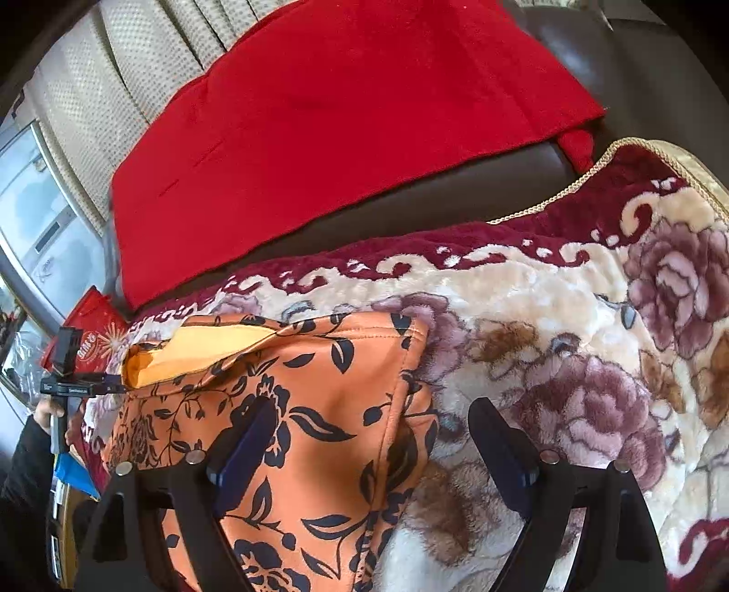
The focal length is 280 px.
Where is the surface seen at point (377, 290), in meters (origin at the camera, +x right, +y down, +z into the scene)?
(0.012, -0.029, 0.291)

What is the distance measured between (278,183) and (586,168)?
0.447 m

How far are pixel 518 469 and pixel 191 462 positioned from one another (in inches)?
3.99

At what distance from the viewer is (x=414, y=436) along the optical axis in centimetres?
15.4

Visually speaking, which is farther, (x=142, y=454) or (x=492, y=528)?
(x=142, y=454)

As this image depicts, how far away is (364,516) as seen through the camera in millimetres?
124

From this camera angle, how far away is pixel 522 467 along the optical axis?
0.065m

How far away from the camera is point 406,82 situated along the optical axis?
0.920ft

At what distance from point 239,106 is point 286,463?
0.519 metres

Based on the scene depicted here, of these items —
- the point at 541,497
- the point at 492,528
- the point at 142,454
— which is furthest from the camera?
the point at 142,454

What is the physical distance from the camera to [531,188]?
0.293 m

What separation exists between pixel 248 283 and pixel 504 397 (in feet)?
1.202

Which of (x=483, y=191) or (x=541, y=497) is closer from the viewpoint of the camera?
(x=541, y=497)

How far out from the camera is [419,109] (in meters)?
0.293

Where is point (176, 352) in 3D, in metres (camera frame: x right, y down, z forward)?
(-0.244, 0.044, 0.299)

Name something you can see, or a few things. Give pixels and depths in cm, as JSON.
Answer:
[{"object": "blanket", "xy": [569, 327], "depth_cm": 18.3}, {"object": "garment", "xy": [319, 409], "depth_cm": 17.3}, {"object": "cloth", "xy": [328, 123], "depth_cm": 33.0}]

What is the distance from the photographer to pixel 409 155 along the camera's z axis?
12.63 inches

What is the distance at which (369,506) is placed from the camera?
5.01 inches
